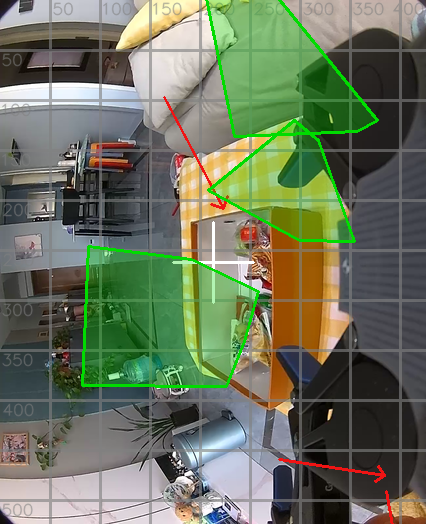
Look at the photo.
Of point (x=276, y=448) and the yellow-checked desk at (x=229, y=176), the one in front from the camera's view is the yellow-checked desk at (x=229, y=176).
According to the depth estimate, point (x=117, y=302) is 159 inches from the camera.
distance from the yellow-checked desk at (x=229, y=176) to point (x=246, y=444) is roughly 60 inches
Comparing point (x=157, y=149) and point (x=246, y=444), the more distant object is point (x=157, y=149).
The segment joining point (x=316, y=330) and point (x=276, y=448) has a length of 44 inches.
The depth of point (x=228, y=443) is 47 inches.
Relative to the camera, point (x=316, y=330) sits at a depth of 15 inches.
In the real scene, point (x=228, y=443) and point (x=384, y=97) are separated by 63 inches, point to point.
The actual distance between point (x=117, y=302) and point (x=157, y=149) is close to 114 inches.
